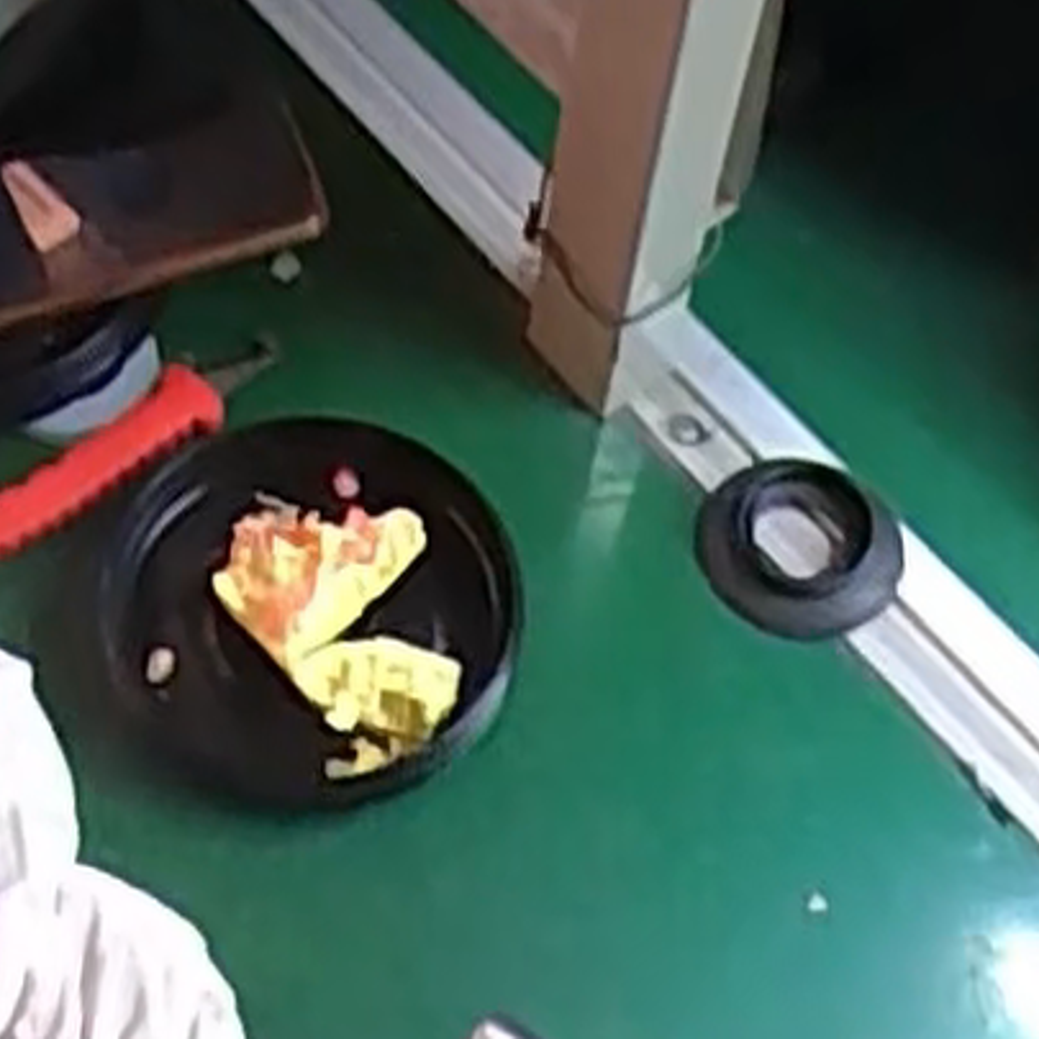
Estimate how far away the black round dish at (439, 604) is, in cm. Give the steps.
Edges: (91, 614), (522, 614)
Real size ≈ 12.4 cm
Apparent size = 522 - 91 = 431 px
Focal length ≈ 1920 px
Depth = focal length * real size / apparent size = 1920 * 12.4 / 431 = 55.2 cm
